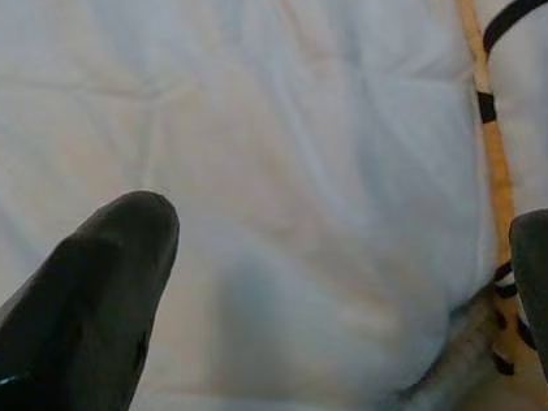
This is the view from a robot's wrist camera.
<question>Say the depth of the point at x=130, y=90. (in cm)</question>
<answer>18.3 centimetres</answer>
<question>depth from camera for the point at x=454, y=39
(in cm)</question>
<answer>17.9 centimetres</answer>
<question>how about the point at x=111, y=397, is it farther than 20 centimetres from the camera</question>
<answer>no</answer>
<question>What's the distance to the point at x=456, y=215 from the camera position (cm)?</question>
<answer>18.4 centimetres</answer>
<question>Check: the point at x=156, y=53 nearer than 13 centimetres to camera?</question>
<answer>no</answer>
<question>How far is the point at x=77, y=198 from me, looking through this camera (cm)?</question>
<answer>17.1 centimetres</answer>
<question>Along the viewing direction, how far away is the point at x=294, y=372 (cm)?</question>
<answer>17.5 centimetres</answer>
